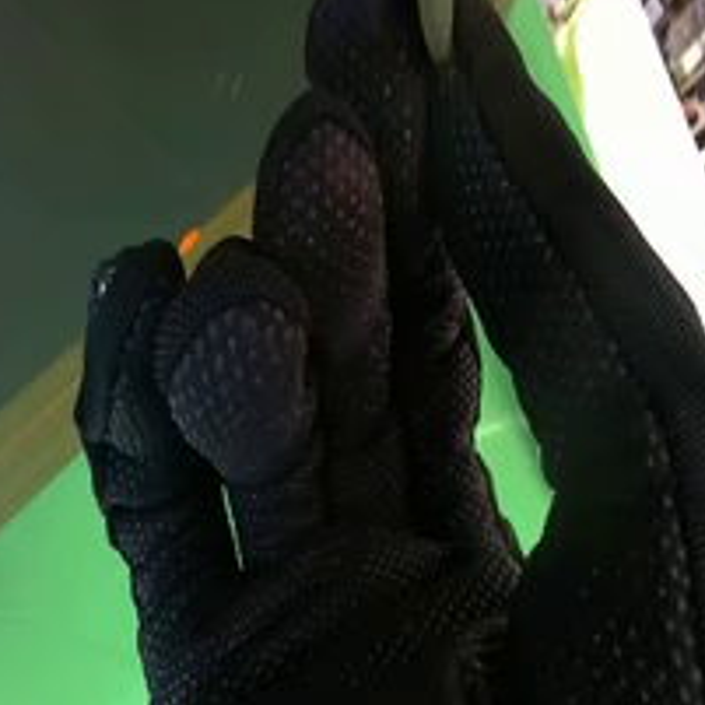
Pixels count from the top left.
> 110 millimetres — is the surface at (278,654) closer than that to the camera?
yes
> Tell me the distance between the camera and the surface at (443,503).
96 millimetres.
> Say the depth of the surface at (419,489).
The depth is 97 millimetres.
> What depth would a depth sensor at the camera report for the surface at (443,475)?
96 millimetres.
> How far apart, point to point, are the surface at (443,475) and the surface at (443,503)?
Roughly 4 millimetres in a straight line.
